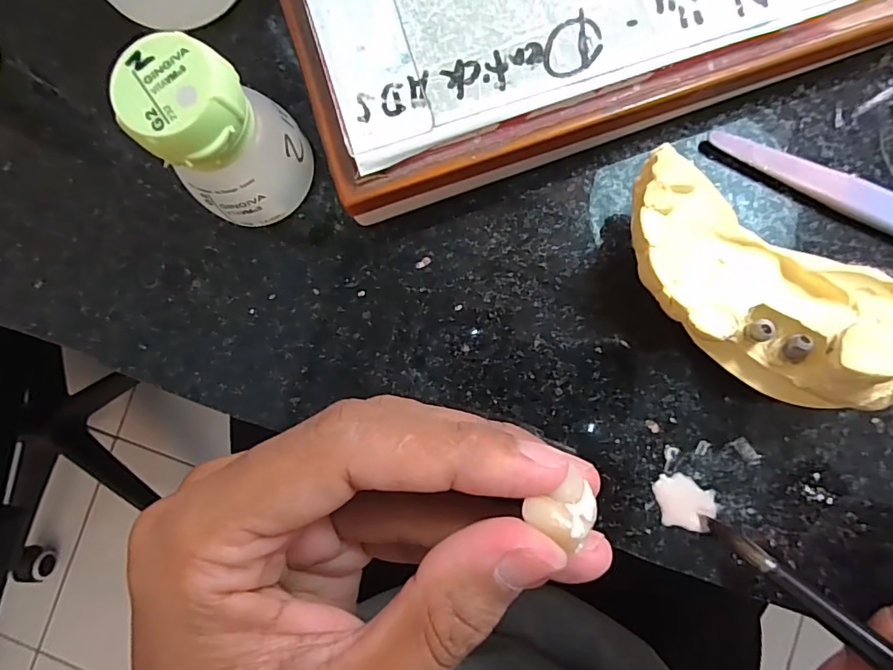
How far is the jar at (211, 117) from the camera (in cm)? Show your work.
Edge pixels: (126, 47), (297, 208)
Physical size ≈ 5.7 cm
Size in pixels = √((297 - 126)² + (208 - 47)²) = 235 px
Focal length ≈ 510 px
Distance from the camera = focal length · physical size / size in pixels = 510 · 5.7 / 235 = 12.4 cm
